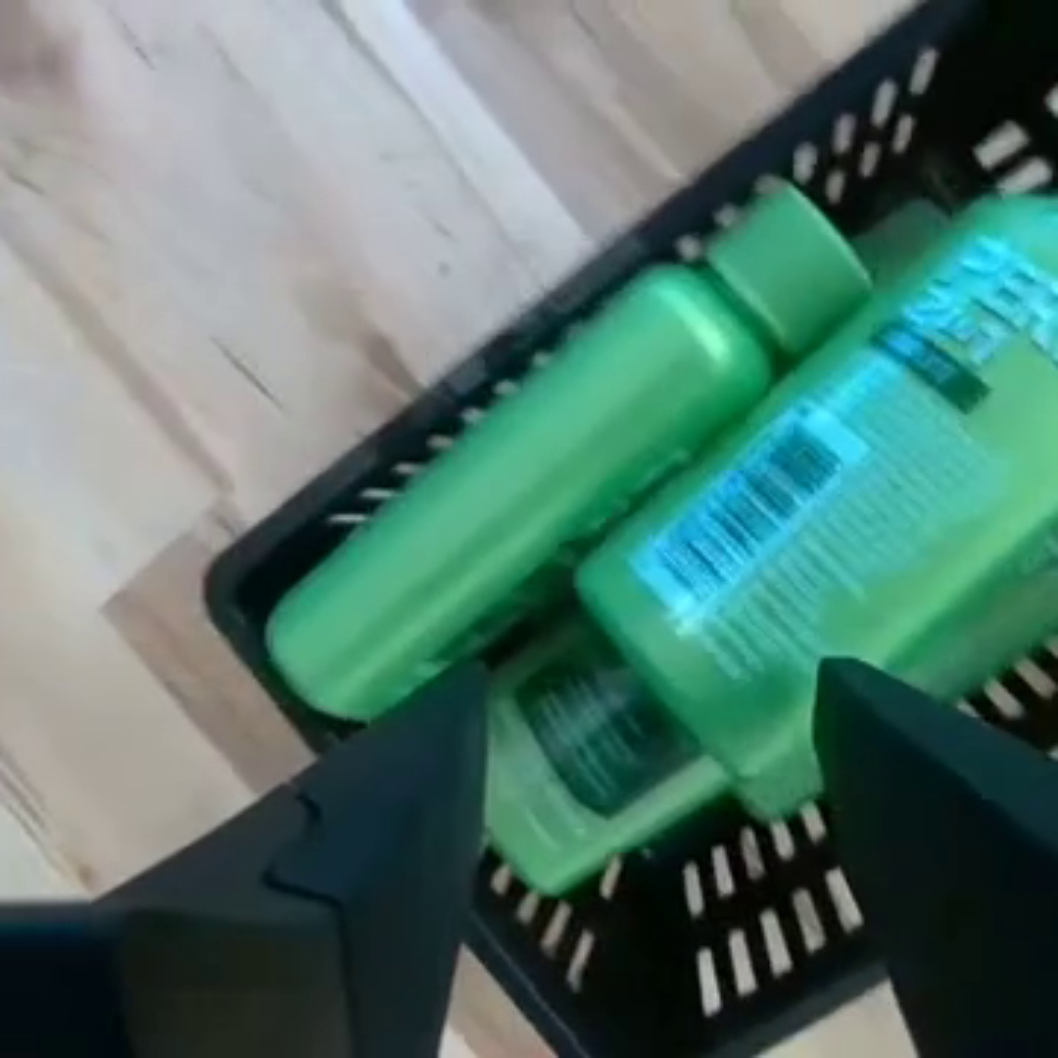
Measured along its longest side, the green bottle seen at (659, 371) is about 9.5 cm.
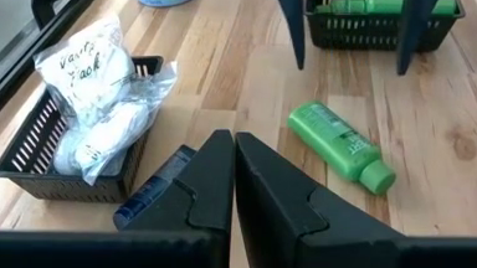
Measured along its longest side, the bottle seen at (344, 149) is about 10.0 cm.
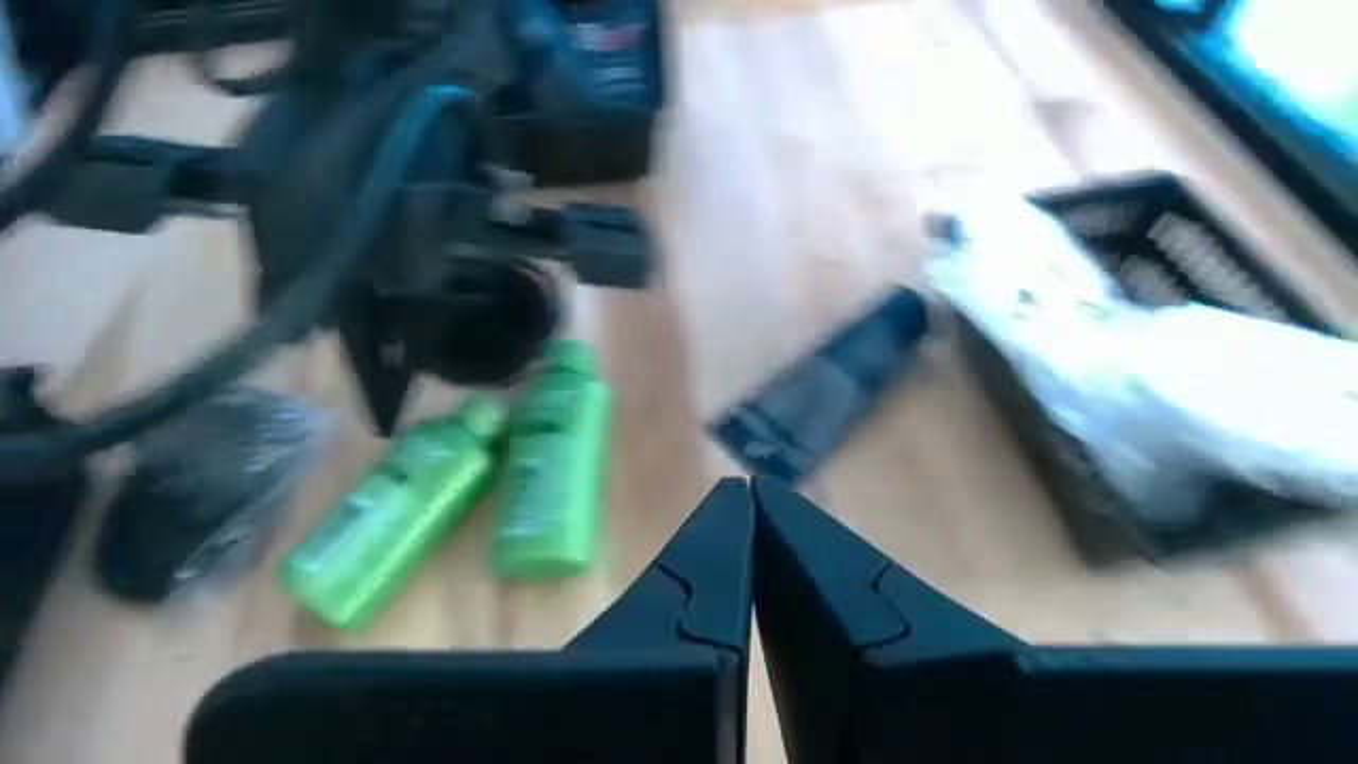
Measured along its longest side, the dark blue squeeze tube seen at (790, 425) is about 9.9 cm.
